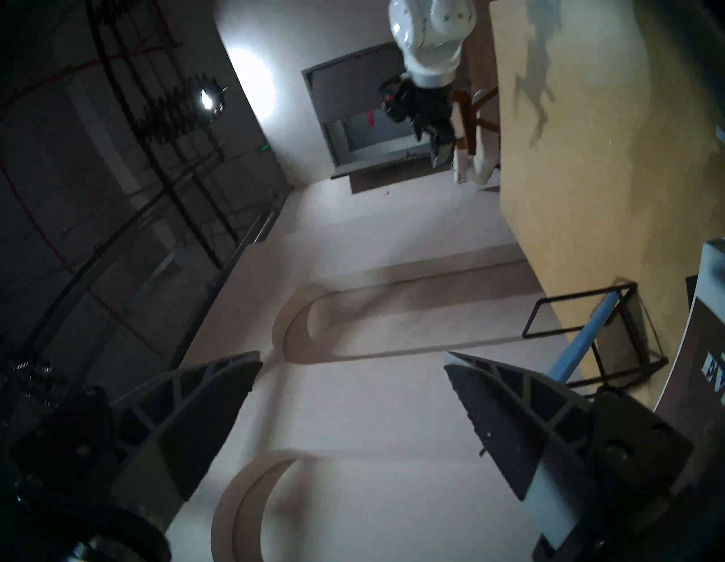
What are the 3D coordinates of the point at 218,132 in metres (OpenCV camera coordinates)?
(-2.593, -2.757, 4.844)

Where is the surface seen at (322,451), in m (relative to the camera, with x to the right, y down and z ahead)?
(-0.168, 0.861, 1.305)

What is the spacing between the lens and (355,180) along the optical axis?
411.3cm

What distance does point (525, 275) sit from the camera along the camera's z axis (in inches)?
74.82

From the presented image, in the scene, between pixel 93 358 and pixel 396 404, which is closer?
pixel 396 404

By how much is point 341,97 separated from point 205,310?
3.157 metres

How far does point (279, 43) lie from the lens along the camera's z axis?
3.131 metres

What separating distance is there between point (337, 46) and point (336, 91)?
0.560 m

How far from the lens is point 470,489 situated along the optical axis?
3.661 ft

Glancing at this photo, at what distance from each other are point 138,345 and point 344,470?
106.54 inches

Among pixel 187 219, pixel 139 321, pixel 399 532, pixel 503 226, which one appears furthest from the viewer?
pixel 139 321

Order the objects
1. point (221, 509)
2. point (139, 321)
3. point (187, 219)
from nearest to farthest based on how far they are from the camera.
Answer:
point (221, 509) → point (187, 219) → point (139, 321)

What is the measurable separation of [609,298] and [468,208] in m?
2.273

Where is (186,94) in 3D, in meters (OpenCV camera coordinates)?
(-1.116, -1.215, 1.583)

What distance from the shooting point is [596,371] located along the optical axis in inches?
16.21

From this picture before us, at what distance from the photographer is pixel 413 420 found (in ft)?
4.173

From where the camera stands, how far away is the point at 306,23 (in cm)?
292.9

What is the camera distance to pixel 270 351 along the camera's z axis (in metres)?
1.875

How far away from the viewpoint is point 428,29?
0.298m

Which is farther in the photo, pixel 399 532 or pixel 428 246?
pixel 428 246

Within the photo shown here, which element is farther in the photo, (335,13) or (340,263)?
(335,13)

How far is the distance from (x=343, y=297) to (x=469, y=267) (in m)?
1.041

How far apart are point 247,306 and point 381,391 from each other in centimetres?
144.7
